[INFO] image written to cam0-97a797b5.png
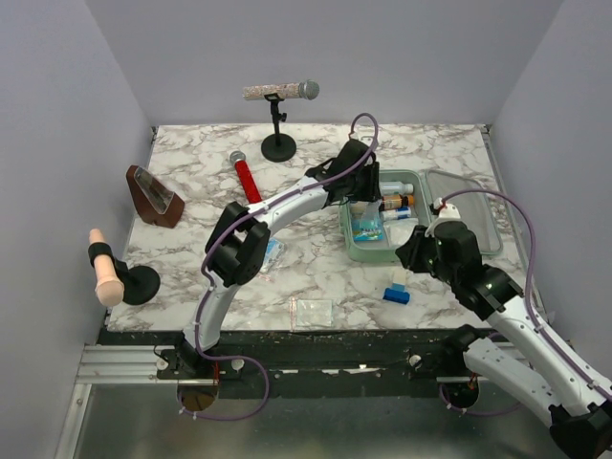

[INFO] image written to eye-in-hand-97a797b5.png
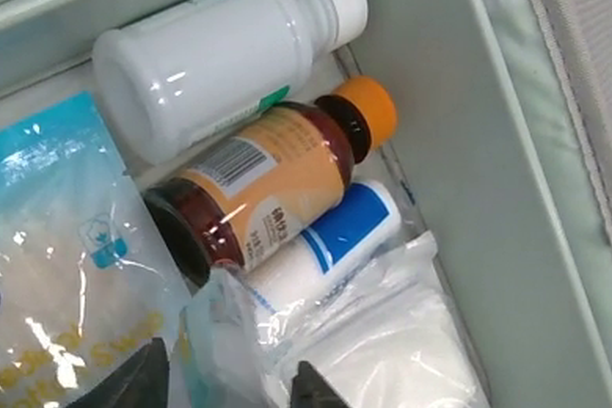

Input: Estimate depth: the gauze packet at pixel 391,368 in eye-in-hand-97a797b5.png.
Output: 265 mm.
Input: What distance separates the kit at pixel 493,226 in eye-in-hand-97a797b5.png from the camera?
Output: 249 mm.
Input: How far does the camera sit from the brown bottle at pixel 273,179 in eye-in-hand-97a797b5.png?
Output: 207 mm.
